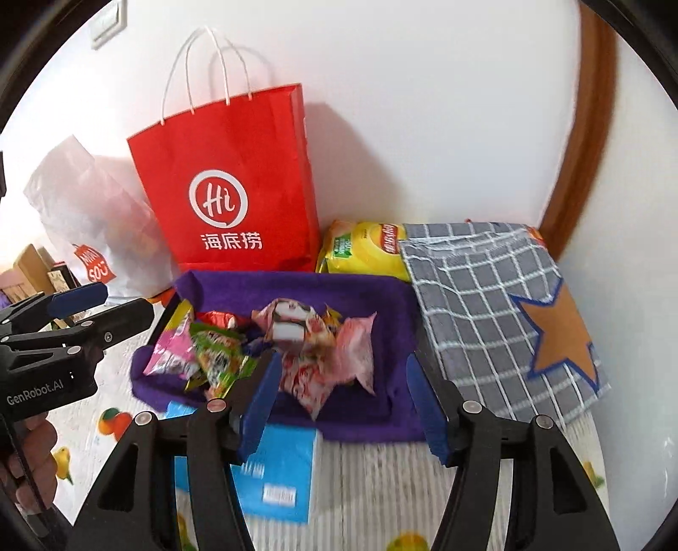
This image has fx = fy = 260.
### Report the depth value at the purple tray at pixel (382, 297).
34.1 cm

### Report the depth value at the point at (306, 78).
26.2 cm

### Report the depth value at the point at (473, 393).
22.0 cm

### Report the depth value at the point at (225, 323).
28.9 cm

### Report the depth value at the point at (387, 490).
19.3 cm

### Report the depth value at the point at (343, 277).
35.3 cm

